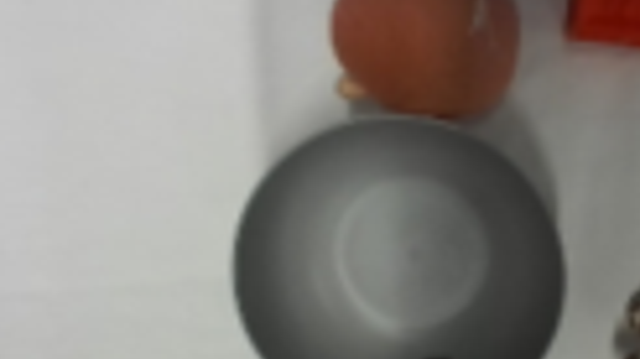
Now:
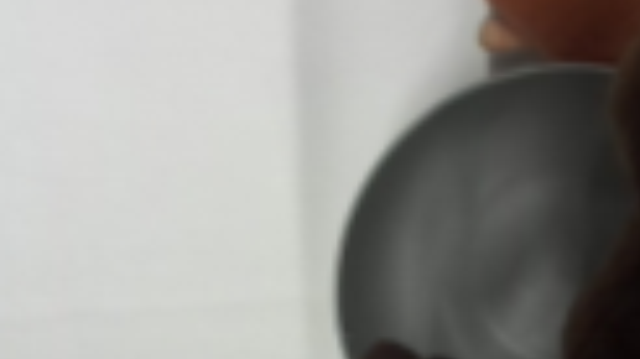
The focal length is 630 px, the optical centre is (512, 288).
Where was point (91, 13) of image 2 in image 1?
[14, 53]
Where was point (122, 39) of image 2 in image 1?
[43, 75]
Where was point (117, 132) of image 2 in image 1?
[40, 150]
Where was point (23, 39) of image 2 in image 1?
out of view
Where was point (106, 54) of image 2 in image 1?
[29, 87]
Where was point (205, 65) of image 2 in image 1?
[118, 98]
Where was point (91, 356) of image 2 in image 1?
[19, 335]
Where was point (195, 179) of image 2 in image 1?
[111, 189]
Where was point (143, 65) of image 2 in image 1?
[62, 97]
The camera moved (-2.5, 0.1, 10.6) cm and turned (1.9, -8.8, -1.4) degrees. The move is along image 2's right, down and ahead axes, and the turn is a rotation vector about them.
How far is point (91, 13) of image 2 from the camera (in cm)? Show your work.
In image 1: (14, 53)
Lens distortion: small
Corrected for the turn = (14, 53) rotated by (-1.9, 8.8, 1.4) degrees = (164, 88)
Parallax in y = 88 - 13 = 75 px
Pixels from centre = 88 - 288 = -200 px
Depth = (focal length * move down - pixels from centre * move ahead) / parallax = (630 * 0.1 - (-200) * 10.6) / 75 = (63 - (-2120)) / 75 = 2183 / 75 = 29.1 cm
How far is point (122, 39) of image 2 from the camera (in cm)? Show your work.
In image 1: (43, 75)
Lens distortion: small
Corrected for the turn = (43, 75) rotated by (-1.9, 8.8, 1.4) degrees = (187, 107)
Parallax in y = 107 - 39 = 68 px
Pixels from centre = 107 - 288 = -181 px
Depth = (focal length * move down - pixels from centre * move ahead) / parallax = (630 * 0.1 - (-181) * 10.6) / 68 = (63 - (-1918.6)) / 68 = 1981.6 / 68 = 29.1 cm
